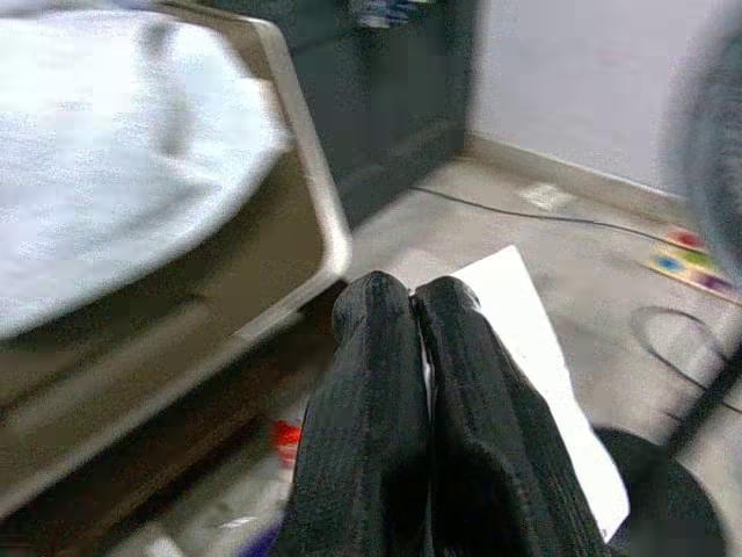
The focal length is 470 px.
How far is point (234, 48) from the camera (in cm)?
30.6
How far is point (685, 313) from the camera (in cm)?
97.7
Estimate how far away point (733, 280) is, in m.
0.31
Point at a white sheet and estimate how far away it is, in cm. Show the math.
Pixel: (499, 279)
Opposite edges: (482, 259), (627, 510)
Span in the image = sqrt((627 - 482)^2 + (510 - 259)^2) = 290 px
Physical span ≈ 7.3 cm
Distance from the camera = focal length * physical span / span in the image = 470 * 7.3 / 290 = 11.8 cm
